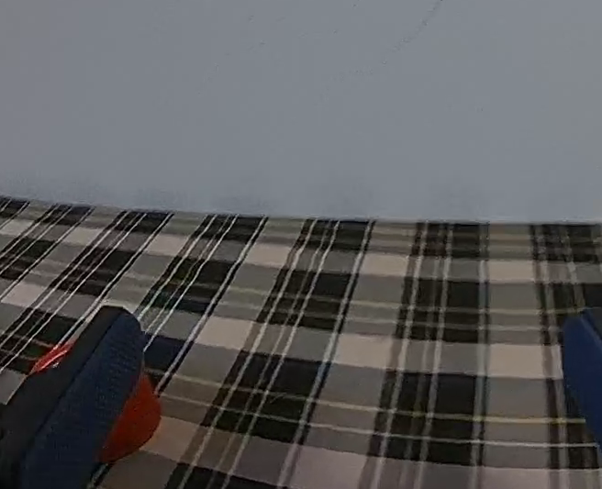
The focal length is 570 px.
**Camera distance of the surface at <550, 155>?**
11.9in.

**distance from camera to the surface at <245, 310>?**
11.2in.

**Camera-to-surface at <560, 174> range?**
12.1in.

